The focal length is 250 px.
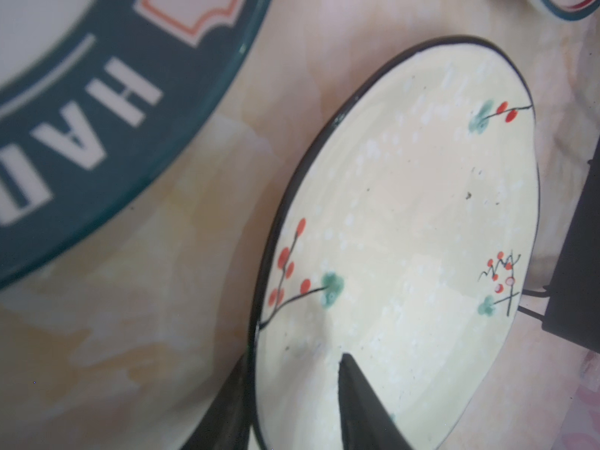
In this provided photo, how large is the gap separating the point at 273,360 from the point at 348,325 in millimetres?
34

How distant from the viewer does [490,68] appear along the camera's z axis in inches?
4.25

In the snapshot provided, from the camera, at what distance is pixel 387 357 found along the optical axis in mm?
126

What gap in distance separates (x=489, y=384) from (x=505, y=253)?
15.4cm

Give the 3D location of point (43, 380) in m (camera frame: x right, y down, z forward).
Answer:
(-0.066, 0.038, 0.063)

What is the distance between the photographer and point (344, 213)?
0.300 feet

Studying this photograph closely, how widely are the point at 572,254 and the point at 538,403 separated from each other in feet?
1.044

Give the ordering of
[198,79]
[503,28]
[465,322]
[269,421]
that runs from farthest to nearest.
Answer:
1. [465,322]
2. [503,28]
3. [269,421]
4. [198,79]

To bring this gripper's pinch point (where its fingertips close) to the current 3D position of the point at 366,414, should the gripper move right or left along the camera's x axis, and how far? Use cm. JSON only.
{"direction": "right", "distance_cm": 2.0}

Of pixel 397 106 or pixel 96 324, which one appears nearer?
pixel 96 324

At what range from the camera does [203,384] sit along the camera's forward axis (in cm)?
8.7

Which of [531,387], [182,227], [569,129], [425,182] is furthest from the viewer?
[531,387]

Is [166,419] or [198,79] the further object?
[166,419]

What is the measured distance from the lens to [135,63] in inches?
1.84

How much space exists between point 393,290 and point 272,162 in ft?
0.262

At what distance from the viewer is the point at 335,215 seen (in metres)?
0.088

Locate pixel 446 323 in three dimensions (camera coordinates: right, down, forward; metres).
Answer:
(0.087, 0.054, 0.151)

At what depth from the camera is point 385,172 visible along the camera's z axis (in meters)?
0.099

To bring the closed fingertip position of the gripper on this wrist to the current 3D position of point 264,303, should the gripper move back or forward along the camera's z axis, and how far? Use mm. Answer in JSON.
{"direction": "back", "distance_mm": 18}

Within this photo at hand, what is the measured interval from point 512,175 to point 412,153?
91 mm

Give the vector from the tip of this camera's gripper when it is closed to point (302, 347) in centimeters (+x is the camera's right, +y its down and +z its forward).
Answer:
(0.4, -0.6, 0.4)

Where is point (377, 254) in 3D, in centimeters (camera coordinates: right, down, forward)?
(3.3, 1.2, 10.8)

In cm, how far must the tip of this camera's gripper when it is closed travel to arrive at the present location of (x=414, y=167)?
9.1

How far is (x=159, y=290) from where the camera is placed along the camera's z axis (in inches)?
2.89

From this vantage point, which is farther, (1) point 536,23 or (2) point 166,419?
(1) point 536,23

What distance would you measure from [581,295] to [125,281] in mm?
281

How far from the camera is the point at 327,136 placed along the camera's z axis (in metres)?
0.076
